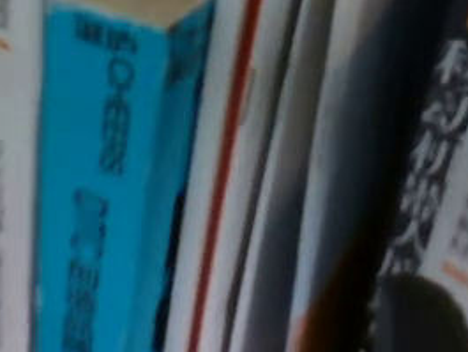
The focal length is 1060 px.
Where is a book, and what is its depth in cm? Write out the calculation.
Location: (131, 9)
Opposite edges: (42, 124), (191, 145)
Size in the image = √((191 − 42)² + (145 − 124)²) = 150 px
Physical size ≈ 2.8 cm
Depth = focal length × physical size ÷ size in the image = 1060 × 2.8 ÷ 150 = 19.8 cm
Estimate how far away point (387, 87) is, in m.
0.200
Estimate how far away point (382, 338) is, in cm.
9.8
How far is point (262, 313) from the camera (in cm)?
22.5
